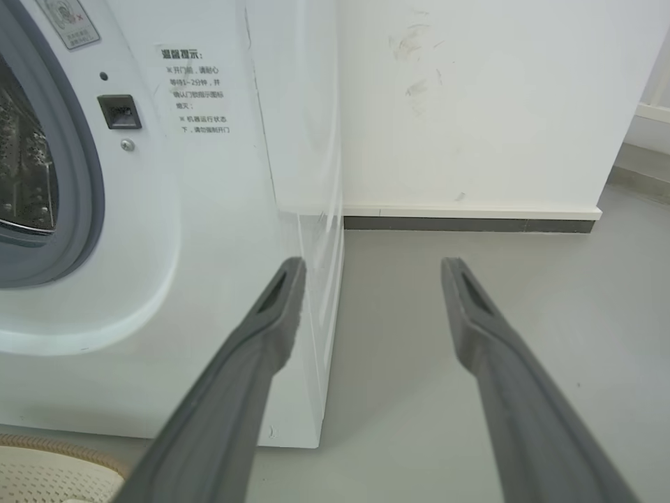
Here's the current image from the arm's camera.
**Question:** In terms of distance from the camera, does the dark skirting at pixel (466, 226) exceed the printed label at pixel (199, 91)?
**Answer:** Yes.

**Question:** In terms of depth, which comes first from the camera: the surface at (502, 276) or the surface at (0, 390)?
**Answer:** The surface at (0, 390).

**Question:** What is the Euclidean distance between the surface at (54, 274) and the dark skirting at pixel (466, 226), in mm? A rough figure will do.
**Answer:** 861 millimeters.

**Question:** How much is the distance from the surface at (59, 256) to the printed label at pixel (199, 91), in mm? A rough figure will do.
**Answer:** 229 millimeters.

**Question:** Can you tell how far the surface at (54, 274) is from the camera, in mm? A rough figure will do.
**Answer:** 343 millimeters.

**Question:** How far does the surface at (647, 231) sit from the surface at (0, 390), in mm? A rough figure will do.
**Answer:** 1418 millimeters.

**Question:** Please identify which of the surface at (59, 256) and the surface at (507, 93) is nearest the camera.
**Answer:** The surface at (59, 256).

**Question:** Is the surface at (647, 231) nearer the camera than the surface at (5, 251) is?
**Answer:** No.

